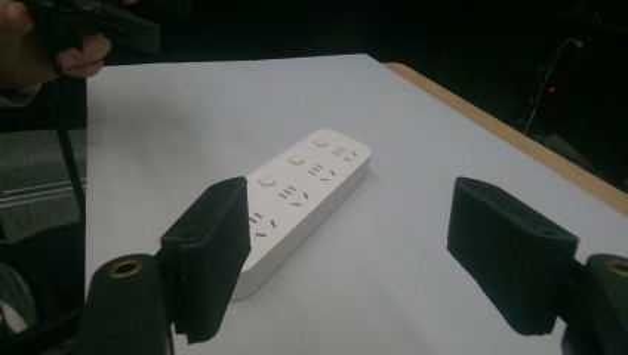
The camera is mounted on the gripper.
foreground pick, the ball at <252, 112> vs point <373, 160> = No ball visible
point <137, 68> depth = 0.50 meters
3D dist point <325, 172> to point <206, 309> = 0.24 meters
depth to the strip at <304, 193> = 0.27 meters
